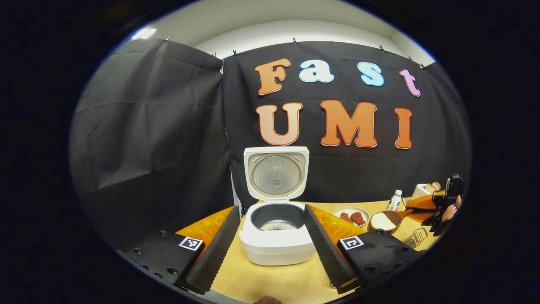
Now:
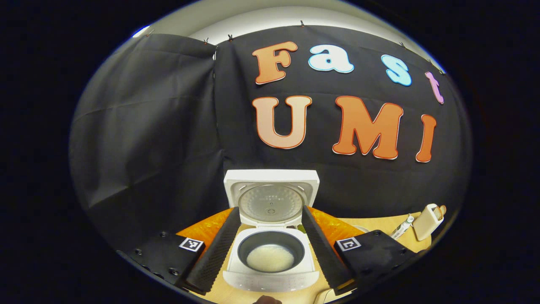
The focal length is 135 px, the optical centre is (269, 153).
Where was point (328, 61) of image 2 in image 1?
[314, 73]
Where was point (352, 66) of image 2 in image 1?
[332, 76]
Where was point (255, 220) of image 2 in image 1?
[264, 193]
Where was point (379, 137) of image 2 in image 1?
[358, 129]
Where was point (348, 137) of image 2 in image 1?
[332, 131]
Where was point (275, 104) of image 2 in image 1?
[274, 110]
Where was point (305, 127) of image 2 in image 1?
[298, 126]
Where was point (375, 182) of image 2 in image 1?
[361, 167]
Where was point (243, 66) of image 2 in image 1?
[247, 79]
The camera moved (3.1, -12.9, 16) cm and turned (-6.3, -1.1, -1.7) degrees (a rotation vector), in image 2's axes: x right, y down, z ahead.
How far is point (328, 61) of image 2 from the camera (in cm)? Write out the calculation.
Same point in image 1: (314, 73)
Lens distortion: too large to triangulate
Depth ≈ 48.3 cm
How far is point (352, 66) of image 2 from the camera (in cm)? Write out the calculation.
Same point in image 1: (332, 76)
Lens distortion: too large to triangulate
Depth ≈ 43.4 cm
